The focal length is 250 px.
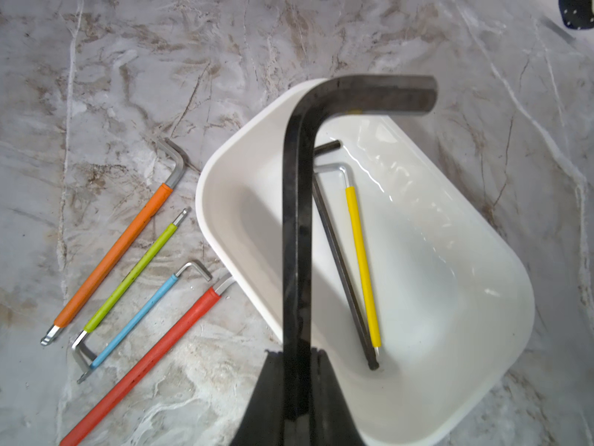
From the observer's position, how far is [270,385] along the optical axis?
0.245ft

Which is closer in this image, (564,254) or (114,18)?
(564,254)

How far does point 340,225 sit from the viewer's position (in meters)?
0.246

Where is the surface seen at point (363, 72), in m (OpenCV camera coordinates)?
(0.072, -0.153, 0.272)

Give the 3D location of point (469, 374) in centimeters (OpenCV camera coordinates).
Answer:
(12.4, 10.1, 18.0)

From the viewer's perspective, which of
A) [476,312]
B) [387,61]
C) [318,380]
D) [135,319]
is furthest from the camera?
[387,61]

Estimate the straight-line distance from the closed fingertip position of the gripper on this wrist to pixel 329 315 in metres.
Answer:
0.146

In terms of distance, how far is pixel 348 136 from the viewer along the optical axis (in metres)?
0.253

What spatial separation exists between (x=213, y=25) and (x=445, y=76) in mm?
265

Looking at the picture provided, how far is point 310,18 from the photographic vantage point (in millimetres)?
284

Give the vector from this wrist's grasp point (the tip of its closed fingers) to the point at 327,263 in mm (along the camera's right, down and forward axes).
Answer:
(29, -14, 146)

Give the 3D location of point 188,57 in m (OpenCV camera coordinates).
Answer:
(-0.123, -0.174, 0.282)

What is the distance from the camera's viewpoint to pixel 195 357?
237mm

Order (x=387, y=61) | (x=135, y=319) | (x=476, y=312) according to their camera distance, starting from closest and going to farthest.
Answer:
(x=476, y=312) → (x=135, y=319) → (x=387, y=61)

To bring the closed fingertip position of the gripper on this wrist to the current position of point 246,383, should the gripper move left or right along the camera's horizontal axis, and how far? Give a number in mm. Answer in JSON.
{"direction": "left", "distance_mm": 48}

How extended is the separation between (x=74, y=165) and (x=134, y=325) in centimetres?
17.2

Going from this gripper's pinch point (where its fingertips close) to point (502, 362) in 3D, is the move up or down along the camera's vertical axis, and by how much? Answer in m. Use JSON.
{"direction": "down", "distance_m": 0.037}

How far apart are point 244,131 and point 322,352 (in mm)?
163

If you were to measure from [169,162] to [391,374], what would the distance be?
0.954 feet

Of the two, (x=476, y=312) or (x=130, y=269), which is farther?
(x=130, y=269)

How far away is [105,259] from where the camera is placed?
243 millimetres

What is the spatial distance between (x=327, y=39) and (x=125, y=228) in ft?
0.947

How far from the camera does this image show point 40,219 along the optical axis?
261mm

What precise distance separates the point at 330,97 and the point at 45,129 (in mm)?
351

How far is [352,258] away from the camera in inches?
9.50

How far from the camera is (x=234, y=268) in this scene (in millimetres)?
182
